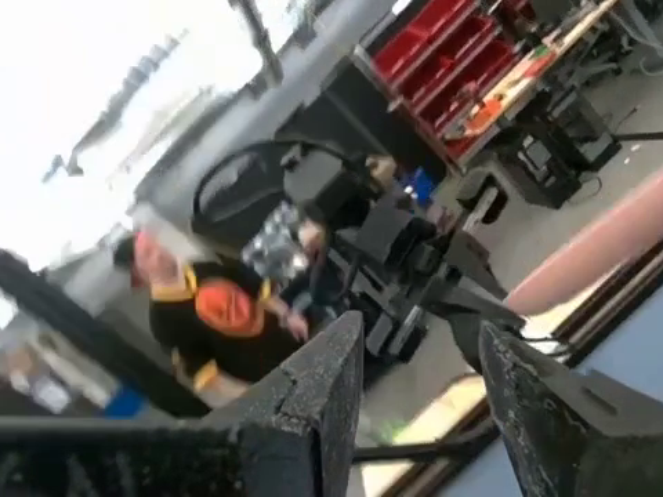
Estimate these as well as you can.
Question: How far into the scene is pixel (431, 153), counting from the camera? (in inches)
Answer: Maybe 167.6in.

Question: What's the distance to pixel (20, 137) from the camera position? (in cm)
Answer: That's 344.2cm.

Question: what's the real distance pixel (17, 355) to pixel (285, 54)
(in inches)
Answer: 130.8in

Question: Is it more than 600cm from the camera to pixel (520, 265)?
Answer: No.

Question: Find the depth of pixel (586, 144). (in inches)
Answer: Estimated at 111.1in.

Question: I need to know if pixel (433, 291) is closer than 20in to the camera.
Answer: Yes.

